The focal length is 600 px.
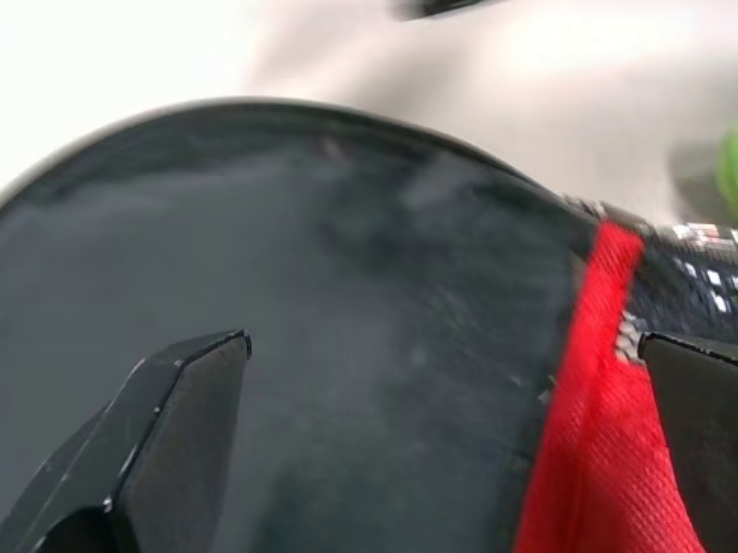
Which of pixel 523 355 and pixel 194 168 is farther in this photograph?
pixel 194 168

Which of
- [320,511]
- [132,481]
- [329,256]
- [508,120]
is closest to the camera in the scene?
[132,481]

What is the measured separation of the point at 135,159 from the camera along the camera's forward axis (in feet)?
0.651

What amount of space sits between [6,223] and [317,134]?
98 millimetres

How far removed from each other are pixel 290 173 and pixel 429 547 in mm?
121

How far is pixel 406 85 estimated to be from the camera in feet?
0.824

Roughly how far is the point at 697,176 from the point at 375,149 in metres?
0.116

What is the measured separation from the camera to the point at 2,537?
57 millimetres

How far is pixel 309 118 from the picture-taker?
7.78 inches

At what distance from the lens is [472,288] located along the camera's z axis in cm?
16.0

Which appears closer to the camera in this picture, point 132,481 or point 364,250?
point 132,481

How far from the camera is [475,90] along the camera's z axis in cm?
24.7

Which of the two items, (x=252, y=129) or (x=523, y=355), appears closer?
(x=523, y=355)

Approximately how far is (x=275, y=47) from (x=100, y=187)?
0.120m

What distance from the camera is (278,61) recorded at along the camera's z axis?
0.268 meters

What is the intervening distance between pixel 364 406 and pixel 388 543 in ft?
0.106

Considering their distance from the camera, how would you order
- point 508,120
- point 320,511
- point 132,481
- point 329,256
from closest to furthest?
point 132,481
point 320,511
point 329,256
point 508,120

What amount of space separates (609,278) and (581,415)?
3.8 centimetres

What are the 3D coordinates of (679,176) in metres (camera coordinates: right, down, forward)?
(0.111, -0.036, 0.208)

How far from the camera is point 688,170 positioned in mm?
209

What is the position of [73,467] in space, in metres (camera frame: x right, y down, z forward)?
(-0.031, 0.020, 0.063)

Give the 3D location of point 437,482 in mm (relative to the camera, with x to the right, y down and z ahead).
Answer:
(15, 45, 128)

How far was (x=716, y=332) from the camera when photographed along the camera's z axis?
136 mm
